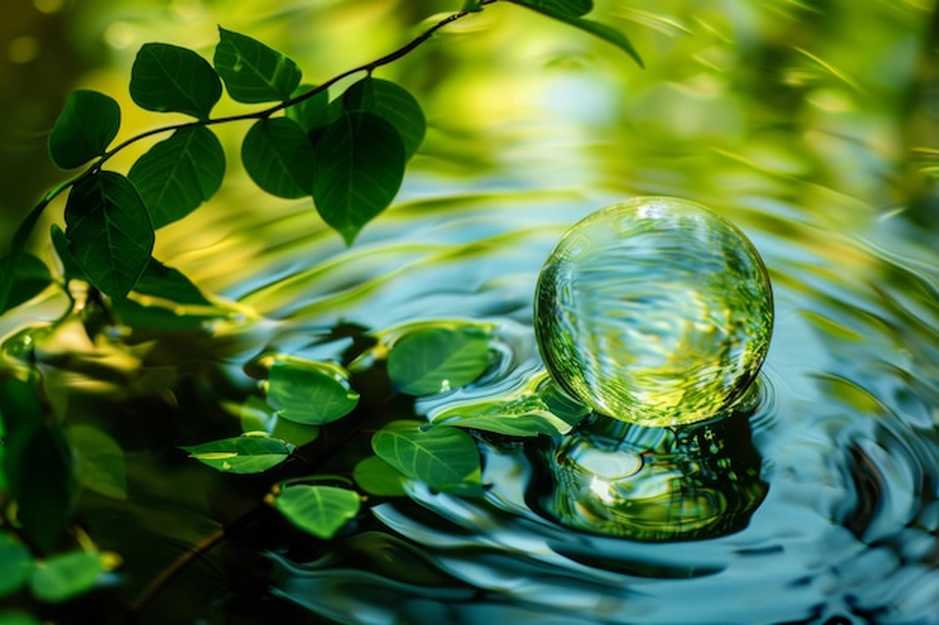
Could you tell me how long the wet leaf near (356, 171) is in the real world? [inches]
About 1.7 in.

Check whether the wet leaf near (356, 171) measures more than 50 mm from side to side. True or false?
false

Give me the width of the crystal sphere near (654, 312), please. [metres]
Roughly 0.080 m.

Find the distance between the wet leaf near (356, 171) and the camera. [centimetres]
I'd say 63.2 cm.

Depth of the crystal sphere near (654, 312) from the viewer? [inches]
Maybe 23.8 in.

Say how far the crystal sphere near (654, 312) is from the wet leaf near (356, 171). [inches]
It comes to 4.6 in.

